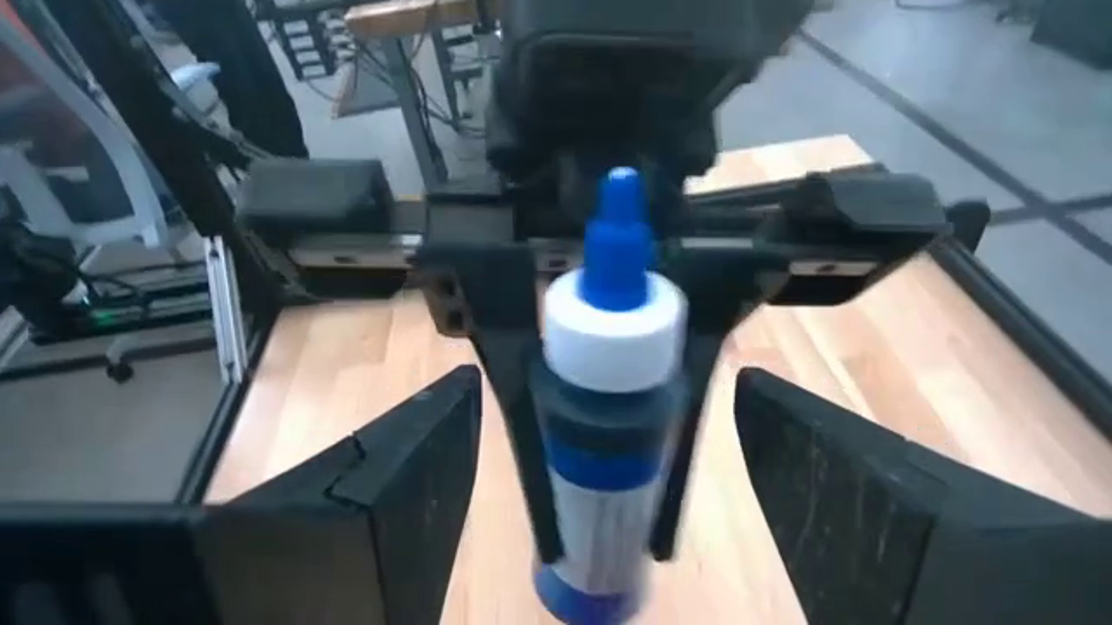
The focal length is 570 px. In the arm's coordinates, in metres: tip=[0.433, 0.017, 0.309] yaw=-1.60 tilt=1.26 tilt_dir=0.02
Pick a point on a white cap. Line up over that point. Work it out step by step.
White cap: at (614, 339)
Spot straight below the gripper: (609, 407)
Offset right in the image ~ 0.002 m
Offset up in the image ~ 0.001 m
Image right, in the arm's axes = (cos(yaw), sin(yaw)) = (cos(-1.60), sin(-1.60)) = (-0.029, -1.000)
Image up, in the arm's axes = (-sin(yaw), cos(yaw)) = (1.000, -0.029)
Move = offset right * image right + offset up * image up = 0.002 * (-0.029, -1.000) + 0.001 * (1.000, -0.029) = (0.001, -0.002) m
Goal = tip + move = (0.433, 0.017) + (0.001, -0.002) = (0.434, 0.015) m
Length of the move = sqrt(0.001**2 + (-0.002)**2) = 0.002 m
Lined up before moving (within 0.02 m)? 0.002 < 0.02, so yes
